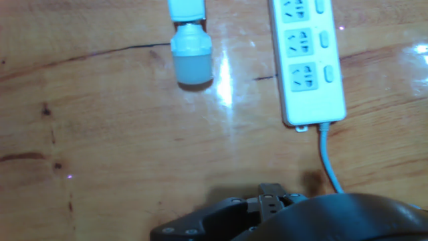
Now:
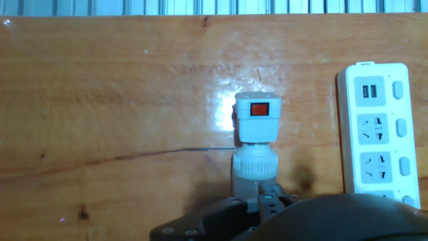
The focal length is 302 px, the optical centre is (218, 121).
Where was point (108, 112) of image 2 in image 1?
[58, 18]
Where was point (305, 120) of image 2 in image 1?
[239, 12]
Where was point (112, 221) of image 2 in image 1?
[72, 115]
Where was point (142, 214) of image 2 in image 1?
[99, 107]
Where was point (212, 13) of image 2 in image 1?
out of view
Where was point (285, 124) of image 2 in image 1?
[221, 17]
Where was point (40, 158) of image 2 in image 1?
[2, 65]
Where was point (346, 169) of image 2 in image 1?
[275, 50]
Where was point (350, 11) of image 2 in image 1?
out of view
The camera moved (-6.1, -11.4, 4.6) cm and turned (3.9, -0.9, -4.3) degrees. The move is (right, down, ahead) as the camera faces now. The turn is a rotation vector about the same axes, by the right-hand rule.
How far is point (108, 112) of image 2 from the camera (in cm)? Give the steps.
Same point in image 1: (58, 18)
Lens distortion: small
With the camera's turn undone = (58, 18) rotated by (-3.9, 0.9, 4.3) degrees = (75, 30)
Disparity in y = 30 - 112 = -82 px
Pixels from centre = 30 - 121 = -91 px
Depth = (focal length * move down - pixels from centre * move ahead) / disparity = (302 * (-11.4) - (-91) * 4.6) / (-82) = (-3442.8 - (-418.6)) / (-82) = -3024.2 / (-82) = 36.9 cm
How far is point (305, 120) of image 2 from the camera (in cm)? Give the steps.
Same point in image 1: (239, 12)
Lens distortion: small
With the camera's turn undone = (239, 12) rotated by (-3.9, 0.9, 4.3) degrees = (250, 37)
Disparity in y = 37 - 120 = -83 px
Pixels from centre = 37 - 121 = -84 px
Depth = (focal length * move down - pixels from centre * move ahead) / disparity = (302 * (-11.4) - (-84) * 4.6) / (-83) = (-3442.8 - (-386.4)) / (-83) = -3056.4 / (-83) = 36.8 cm
